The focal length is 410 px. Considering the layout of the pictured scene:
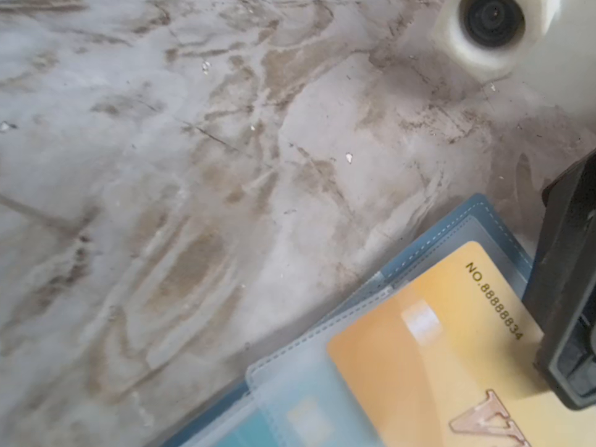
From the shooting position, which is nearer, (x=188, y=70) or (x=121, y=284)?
(x=121, y=284)

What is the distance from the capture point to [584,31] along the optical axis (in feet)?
0.42

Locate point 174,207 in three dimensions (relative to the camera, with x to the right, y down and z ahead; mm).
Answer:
(-35, -3, 135)

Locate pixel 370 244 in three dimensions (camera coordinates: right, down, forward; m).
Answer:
(0.026, 0.008, 0.146)

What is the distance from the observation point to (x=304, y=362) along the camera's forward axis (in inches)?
3.94

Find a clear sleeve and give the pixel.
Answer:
(297, 396)

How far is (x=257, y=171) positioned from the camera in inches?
5.91

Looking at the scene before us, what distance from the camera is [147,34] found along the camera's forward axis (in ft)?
0.56

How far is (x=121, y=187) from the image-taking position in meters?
0.14

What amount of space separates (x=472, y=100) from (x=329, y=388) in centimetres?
16.7

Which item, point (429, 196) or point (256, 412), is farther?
point (429, 196)

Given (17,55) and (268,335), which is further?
(17,55)

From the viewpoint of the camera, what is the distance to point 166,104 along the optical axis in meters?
0.15

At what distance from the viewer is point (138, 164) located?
0.459 feet

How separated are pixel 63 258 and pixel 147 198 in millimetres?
27

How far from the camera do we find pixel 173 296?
0.12 m

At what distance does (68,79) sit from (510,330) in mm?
148

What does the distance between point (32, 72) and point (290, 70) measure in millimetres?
83
